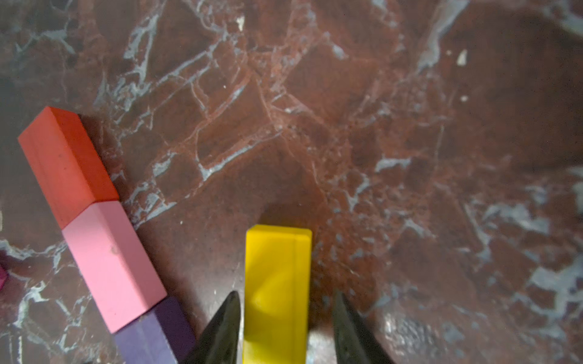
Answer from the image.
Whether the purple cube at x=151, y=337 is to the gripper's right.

no

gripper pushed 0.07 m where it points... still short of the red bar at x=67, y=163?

no

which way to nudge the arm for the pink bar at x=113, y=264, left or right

Should be left.

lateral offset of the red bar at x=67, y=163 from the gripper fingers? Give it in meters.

From here, 0.119 m to the left.

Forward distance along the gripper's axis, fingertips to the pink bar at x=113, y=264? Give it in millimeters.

15 mm from the fingertips.

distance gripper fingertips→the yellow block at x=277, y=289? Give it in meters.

It's 0.010 m.

